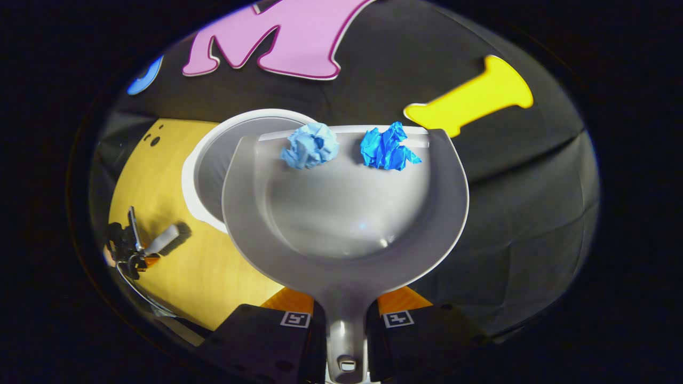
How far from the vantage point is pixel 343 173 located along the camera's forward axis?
0.14 m

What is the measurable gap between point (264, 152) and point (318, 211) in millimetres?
81

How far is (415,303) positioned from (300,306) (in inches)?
2.58

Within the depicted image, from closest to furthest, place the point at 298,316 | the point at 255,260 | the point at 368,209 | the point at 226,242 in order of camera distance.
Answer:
the point at 298,316, the point at 255,260, the point at 368,209, the point at 226,242

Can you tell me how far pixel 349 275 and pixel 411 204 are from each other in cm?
8.0

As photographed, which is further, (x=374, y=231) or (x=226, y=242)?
(x=226, y=242)

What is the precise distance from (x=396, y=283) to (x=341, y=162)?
11.0 centimetres

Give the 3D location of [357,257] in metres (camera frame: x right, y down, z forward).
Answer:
(0.012, 0.053, 0.124)

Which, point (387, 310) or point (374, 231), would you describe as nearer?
point (387, 310)

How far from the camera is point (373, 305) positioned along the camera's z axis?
7.7 cm

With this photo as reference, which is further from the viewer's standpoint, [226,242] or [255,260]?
[226,242]

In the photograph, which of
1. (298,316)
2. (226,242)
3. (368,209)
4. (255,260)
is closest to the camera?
(298,316)

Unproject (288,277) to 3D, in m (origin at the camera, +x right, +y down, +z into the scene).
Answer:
(-0.036, 0.061, 0.098)

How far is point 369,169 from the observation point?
13.7 centimetres

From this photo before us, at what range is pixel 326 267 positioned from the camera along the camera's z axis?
0.380 feet

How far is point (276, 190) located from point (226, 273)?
279 mm

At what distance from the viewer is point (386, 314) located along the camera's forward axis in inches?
2.48

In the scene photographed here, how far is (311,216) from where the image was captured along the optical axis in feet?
0.44

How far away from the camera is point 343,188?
0.14 m

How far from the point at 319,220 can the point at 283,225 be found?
0.099ft

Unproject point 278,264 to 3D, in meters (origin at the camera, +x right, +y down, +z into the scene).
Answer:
(-0.045, 0.055, 0.105)

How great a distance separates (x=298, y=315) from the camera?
63 millimetres

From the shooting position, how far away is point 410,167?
0.14 meters
